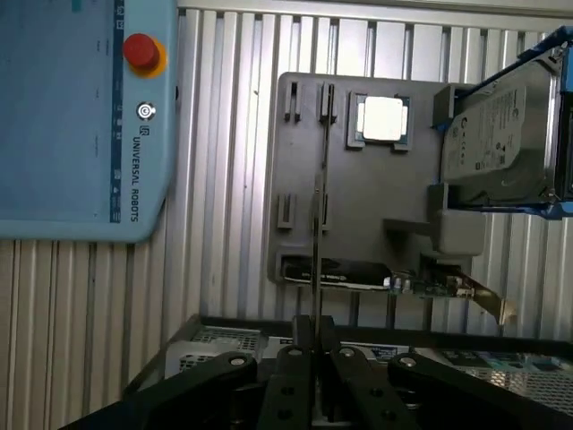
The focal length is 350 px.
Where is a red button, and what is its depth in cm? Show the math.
Pixel: (140, 49)
Edges: (127, 60), (154, 44)
Apparent size = sqrt((154 - 127)^2 + (60 - 44)^2) = 31 px
True size ≈ 2.7 cm
Distance = focal length * true size / apparent size = 350 * 2.7 / 31 = 30.5 cm
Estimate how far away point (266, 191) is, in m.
0.371
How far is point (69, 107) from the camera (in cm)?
33.3
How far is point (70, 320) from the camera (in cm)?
37.1
